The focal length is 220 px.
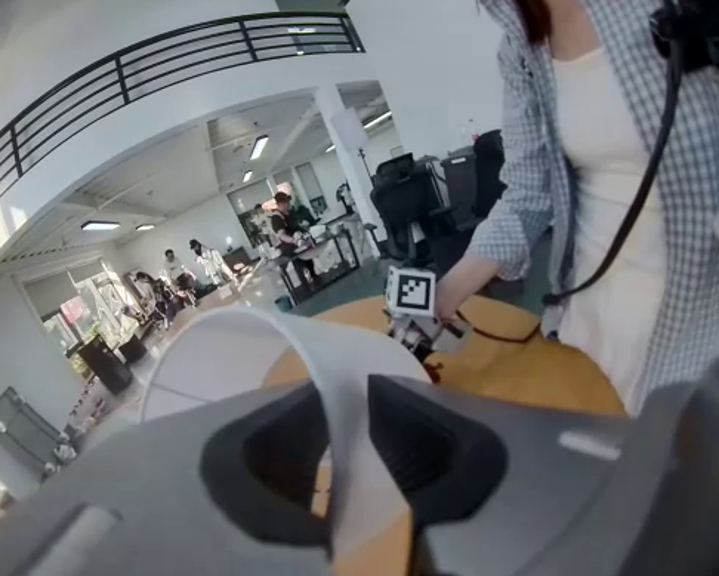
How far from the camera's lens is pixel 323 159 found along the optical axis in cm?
456.5

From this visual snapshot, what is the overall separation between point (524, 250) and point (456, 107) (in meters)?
2.38

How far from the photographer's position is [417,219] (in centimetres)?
168.1

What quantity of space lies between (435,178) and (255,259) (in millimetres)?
4386

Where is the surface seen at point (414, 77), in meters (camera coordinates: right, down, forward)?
(0.673, -2.302, 1.847)

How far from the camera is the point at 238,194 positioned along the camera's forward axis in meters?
4.13

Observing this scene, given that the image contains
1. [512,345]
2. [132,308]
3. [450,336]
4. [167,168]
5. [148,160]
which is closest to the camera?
[450,336]

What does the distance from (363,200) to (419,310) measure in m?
2.39

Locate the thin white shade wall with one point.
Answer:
(352, 471)

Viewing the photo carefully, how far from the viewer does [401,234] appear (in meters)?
1.71

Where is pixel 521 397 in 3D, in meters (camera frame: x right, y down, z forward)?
(0.285, 0.194, 0.332)

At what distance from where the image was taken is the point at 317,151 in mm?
4412

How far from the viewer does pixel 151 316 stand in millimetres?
3998

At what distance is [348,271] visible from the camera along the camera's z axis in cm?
276.2

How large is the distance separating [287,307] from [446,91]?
10.104 ft

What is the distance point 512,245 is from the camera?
329 millimetres

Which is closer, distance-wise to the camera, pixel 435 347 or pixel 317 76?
pixel 435 347
